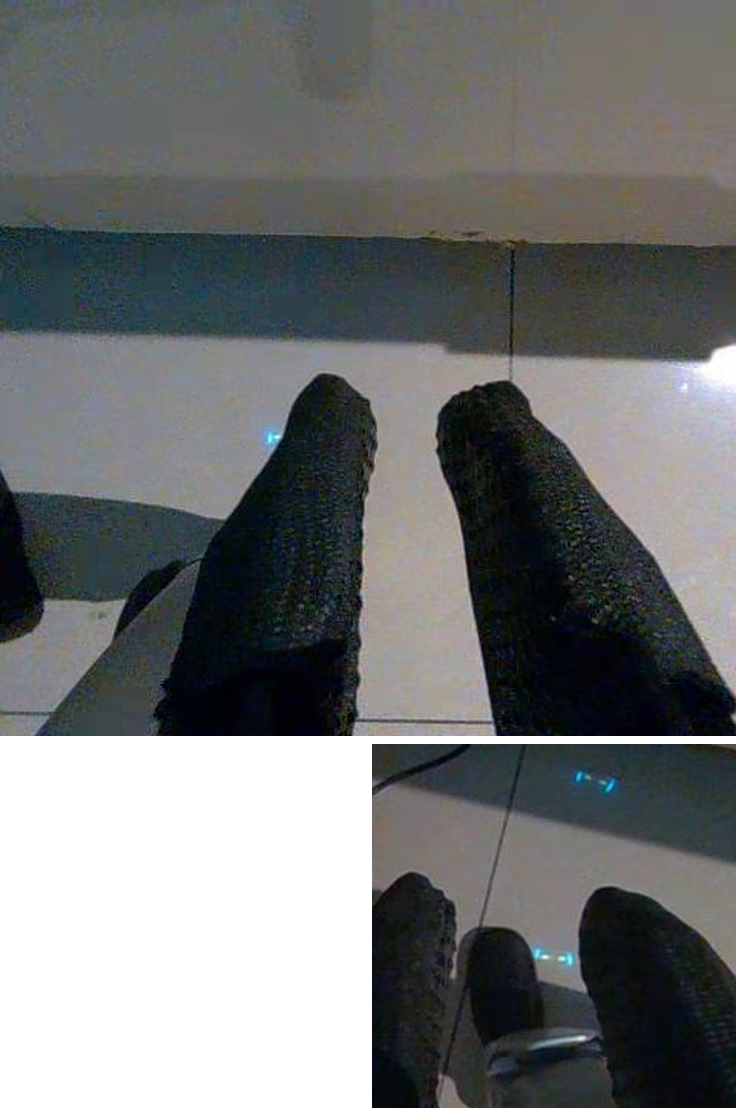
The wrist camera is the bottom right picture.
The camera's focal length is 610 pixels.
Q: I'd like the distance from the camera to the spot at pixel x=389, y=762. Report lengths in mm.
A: around 567 millimetres
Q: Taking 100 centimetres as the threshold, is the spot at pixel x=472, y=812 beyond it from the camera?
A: no
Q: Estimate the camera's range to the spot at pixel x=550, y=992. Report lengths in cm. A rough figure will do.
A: around 61 centimetres
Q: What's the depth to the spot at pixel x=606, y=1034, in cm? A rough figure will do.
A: around 9 centimetres
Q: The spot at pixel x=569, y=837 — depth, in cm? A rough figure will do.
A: around 60 centimetres
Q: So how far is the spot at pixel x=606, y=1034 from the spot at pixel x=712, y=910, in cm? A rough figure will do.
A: around 54 centimetres
